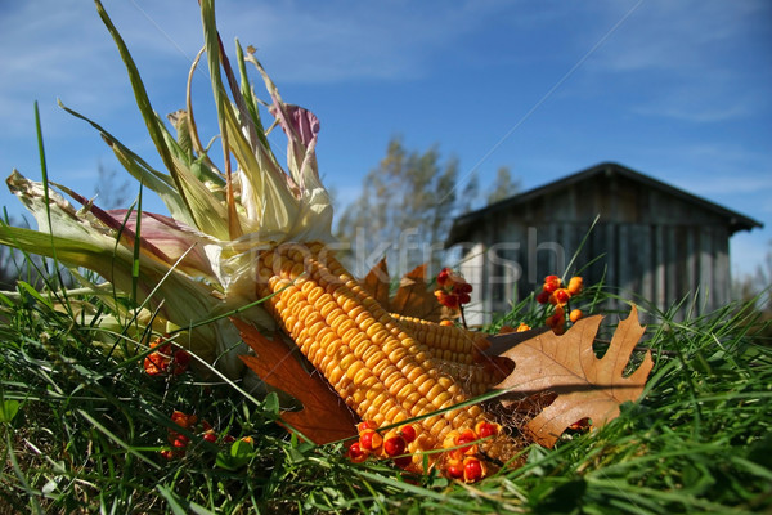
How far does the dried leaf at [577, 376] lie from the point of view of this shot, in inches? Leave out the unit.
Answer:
14.2
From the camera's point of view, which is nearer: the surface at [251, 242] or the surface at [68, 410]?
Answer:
surface at [68, 410]
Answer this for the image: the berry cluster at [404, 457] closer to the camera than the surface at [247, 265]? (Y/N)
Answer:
Y
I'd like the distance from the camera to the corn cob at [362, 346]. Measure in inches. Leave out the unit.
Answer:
15.7
